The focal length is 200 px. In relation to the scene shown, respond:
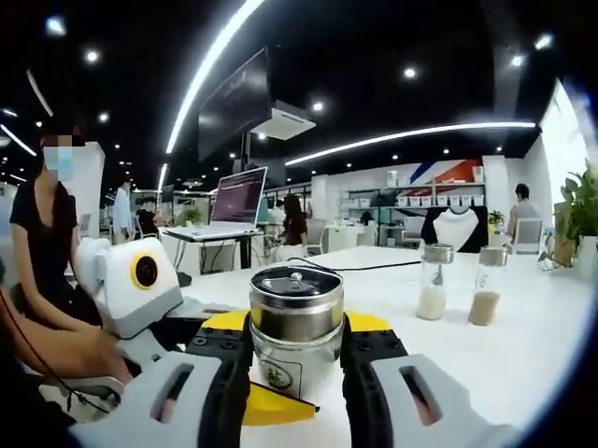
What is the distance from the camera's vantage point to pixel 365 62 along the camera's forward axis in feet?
5.98

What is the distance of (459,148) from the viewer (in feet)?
11.66

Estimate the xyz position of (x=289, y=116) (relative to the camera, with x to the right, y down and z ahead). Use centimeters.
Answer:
(-12.2, -168.5, 276.1)

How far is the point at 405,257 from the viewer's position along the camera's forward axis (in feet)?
2.51

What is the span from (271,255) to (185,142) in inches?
147.97

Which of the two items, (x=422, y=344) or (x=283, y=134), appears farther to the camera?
(x=283, y=134)

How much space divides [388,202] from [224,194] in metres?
3.39

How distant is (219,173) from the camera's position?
5.45 meters

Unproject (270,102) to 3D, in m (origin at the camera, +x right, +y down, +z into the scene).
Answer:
(-0.087, -0.401, 0.558)

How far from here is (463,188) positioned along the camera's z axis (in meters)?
3.42

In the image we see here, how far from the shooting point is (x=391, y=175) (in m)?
4.84

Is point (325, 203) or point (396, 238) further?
point (325, 203)

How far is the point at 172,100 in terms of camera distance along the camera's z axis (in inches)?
90.57

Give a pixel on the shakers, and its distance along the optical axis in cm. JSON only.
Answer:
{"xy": [433, 283], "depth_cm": 24.3}

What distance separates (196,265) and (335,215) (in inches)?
201.40

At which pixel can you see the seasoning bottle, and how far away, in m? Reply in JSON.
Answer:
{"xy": [297, 309], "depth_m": 0.076}

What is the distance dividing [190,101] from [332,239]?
328.9cm

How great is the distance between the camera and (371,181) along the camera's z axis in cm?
547.3

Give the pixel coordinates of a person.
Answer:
[37, 233]

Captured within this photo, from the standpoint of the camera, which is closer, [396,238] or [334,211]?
[396,238]

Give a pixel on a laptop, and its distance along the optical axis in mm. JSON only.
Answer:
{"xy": [238, 201], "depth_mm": 786}
